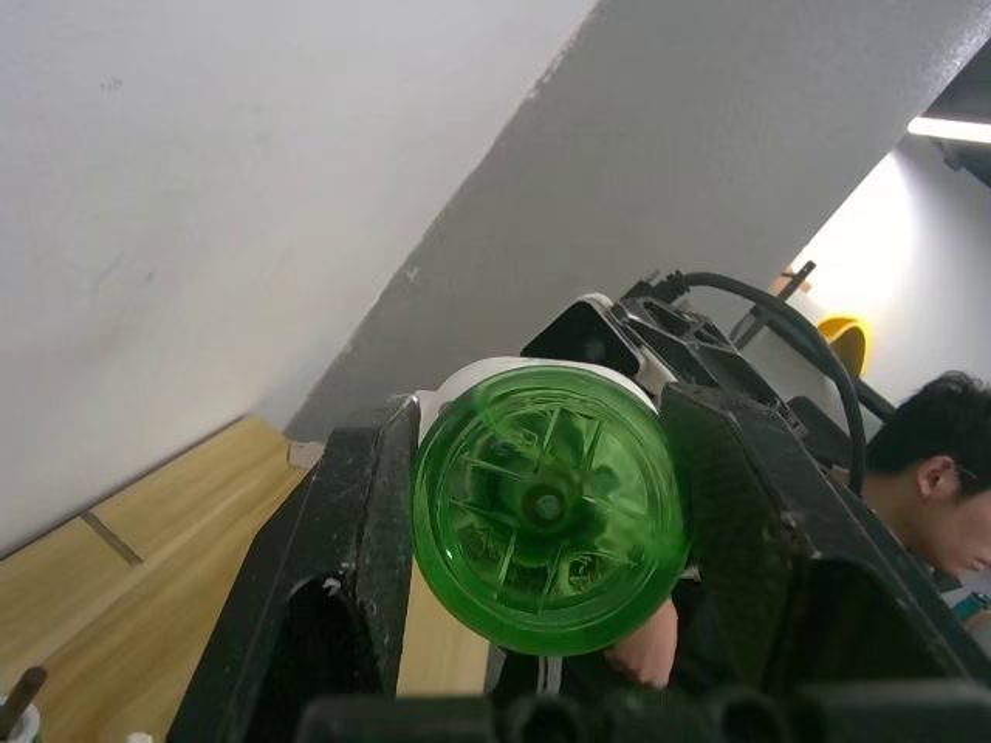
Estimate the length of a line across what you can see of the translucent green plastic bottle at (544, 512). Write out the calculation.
True size ≈ 4.7 cm
Edge pixels: (515, 369), (574, 652)
Apparent size = √((574 − 515)² + (652 − 369)²) = 289 px
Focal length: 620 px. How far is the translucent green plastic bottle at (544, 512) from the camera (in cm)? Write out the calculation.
Distance = focal length × true size / apparent size = 620 × 4.7 / 289 = 10.1 cm
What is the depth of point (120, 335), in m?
0.272
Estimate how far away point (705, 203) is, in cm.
67.0
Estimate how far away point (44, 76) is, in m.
0.157
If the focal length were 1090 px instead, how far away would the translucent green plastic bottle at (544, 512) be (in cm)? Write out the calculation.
Distance = focal length × true size / apparent size = 1090 × 4.7 / 289 = 17.7 cm
